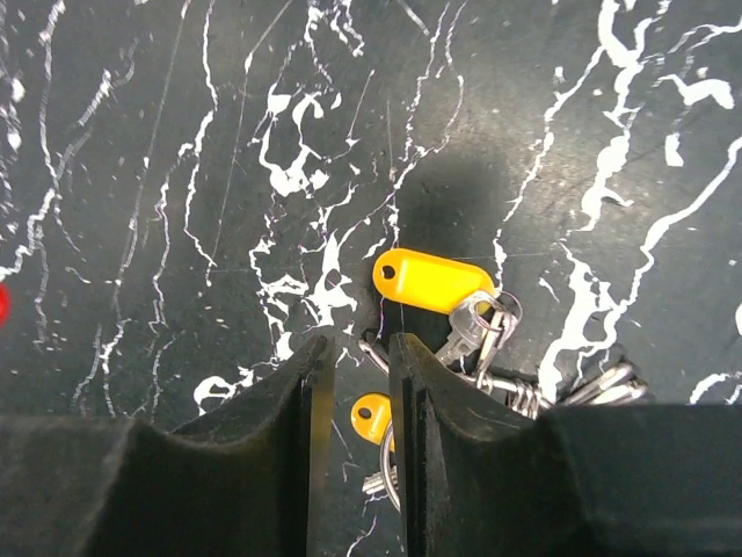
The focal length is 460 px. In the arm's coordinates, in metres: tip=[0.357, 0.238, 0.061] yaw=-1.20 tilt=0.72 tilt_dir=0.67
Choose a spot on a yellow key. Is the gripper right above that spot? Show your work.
Yellow key: pixel (372, 409)
Spot straight below the gripper: (375, 302)
Gap right in the image ≈ -0.002 m
Gap up in the image ≈ -0.049 m
Image right, in the arm's axes = (cos(yaw), sin(yaw)) = (cos(-1.20), sin(-1.20)) = (0.362, -0.932)
Image up, in the arm's axes = (-sin(yaw), cos(yaw)) = (0.932, 0.362)
Move = gap right × image right + gap up × image up = -0.002 × (0.362, -0.932) + (-0.049) × (0.932, 0.362) = (-0.046, -0.016) m
New position = tip + move = (0.357, 0.238) + (-0.046, -0.016) = (0.311, 0.222) m
Length of the move = √((-0.046)² + (-0.016)²) = 0.049 m
Lined up (within 0.02 m)? 0.049 ≥ 0.02, so no
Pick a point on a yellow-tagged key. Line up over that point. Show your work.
Yellow-tagged key: pixel (410, 277)
Spot straight below the gripper: (375, 302)
Gap right in the image ≈ 0.014 m
Gap up in the image ≈ 0.012 m
Image right, in the arm's axes = (cos(yaw), sin(yaw)) = (cos(-1.20), sin(-1.20)) = (0.362, -0.932)
Image up, in the arm's axes = (-sin(yaw), cos(yaw)) = (0.932, 0.362)
Move = gap right × image right + gap up × image up = 0.014 × (0.362, -0.932) + 0.012 × (0.932, 0.362) = (0.016, -0.009) m
New position = tip + move = (0.357, 0.238) + (0.016, -0.009) = (0.373, 0.229) m
Length of the move = √(0.016² + (-0.009)²) = 0.018 m
Lined up to begin with (within 0.02 m)? 0.018 < 0.02, so yes
